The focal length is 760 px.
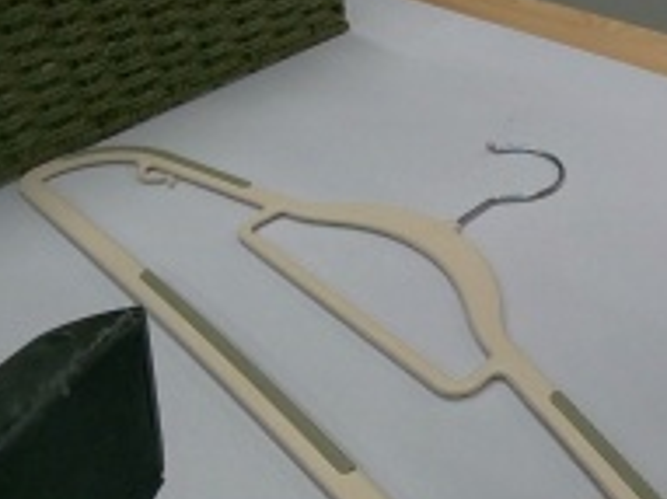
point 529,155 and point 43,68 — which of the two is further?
point 43,68

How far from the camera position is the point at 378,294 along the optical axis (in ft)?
1.069

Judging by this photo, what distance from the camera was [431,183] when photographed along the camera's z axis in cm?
38.6

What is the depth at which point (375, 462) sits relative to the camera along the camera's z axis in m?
0.259

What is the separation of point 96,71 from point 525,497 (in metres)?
0.337

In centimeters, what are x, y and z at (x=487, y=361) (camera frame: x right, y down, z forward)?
(5.9, 4.3, 28.5)

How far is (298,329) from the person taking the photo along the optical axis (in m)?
0.317

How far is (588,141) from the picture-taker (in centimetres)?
39.6

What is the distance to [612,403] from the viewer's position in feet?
0.852

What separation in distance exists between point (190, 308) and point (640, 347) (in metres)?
0.188

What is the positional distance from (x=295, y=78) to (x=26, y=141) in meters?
0.161

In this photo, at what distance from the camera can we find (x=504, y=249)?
0.336 meters

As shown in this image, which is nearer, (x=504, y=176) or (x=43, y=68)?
(x=504, y=176)

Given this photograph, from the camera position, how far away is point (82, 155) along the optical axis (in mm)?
453

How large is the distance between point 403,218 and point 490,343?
0.305 feet

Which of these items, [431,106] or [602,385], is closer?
[602,385]

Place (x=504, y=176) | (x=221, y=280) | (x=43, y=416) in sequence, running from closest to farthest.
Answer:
(x=43, y=416), (x=221, y=280), (x=504, y=176)

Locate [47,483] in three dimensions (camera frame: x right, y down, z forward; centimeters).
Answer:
(-2.7, 2.2, 7.5)

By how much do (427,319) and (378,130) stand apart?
158 millimetres

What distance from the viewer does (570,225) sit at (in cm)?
34.2

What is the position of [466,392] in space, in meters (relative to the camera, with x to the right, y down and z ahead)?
(0.049, 0.053, 0.274)

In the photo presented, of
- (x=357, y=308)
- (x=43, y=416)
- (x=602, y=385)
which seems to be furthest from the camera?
(x=357, y=308)

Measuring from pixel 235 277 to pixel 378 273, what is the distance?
2.55 inches
